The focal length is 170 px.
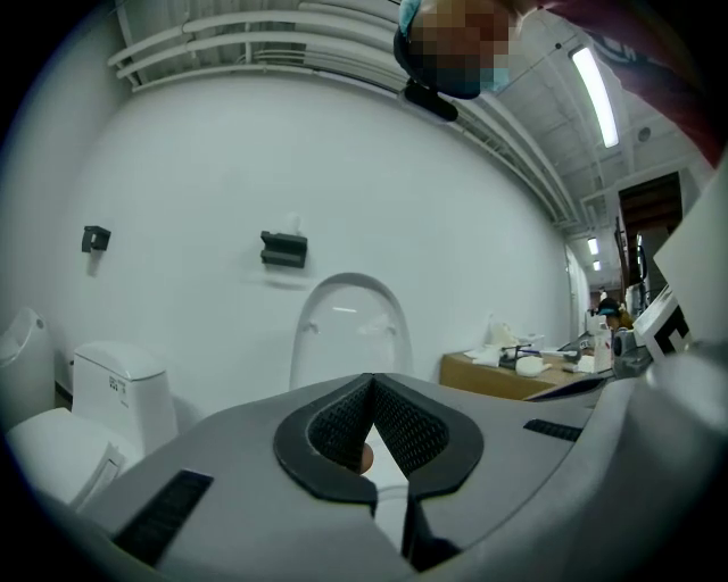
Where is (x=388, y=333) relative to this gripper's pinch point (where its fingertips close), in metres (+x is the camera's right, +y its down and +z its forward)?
(0.058, 0.094, 0.431)

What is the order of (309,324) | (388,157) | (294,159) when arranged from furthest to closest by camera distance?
(388,157) → (294,159) → (309,324)

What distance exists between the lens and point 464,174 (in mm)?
1117

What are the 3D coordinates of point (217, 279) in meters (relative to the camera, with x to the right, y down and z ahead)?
(-0.570, -0.034, 0.531)

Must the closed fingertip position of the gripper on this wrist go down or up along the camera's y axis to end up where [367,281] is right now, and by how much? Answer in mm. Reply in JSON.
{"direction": "up", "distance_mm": 75}

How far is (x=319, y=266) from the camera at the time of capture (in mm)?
671

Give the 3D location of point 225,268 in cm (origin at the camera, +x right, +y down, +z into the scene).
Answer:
(-54.3, -7.4, 54.6)

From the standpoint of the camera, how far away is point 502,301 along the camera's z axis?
1.067m

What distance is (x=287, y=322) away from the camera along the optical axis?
23.88 inches

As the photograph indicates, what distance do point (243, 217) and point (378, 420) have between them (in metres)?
0.801

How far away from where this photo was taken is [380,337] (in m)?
0.527

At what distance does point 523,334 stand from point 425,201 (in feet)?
4.544

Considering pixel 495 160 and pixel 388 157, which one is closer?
pixel 388 157

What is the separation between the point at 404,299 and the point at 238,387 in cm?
78.7

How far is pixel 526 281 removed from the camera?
1.260 m

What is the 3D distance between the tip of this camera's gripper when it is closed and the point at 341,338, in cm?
38.6

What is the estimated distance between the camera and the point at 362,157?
0.808m

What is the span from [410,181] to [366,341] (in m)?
0.913

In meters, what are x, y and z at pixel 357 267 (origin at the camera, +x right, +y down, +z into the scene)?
(-0.044, -0.087, 0.725)

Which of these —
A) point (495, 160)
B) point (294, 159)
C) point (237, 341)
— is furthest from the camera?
point (495, 160)

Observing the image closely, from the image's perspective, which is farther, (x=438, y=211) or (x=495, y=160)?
(x=495, y=160)

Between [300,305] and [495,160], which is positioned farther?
[495,160]

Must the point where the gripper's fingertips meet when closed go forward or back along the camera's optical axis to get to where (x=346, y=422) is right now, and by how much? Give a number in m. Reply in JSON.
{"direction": "back", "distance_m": 0.034}

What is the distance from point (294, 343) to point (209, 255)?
1.731 ft

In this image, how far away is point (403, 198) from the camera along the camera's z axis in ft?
2.816

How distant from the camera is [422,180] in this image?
0.934 m

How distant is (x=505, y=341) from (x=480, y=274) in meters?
0.451
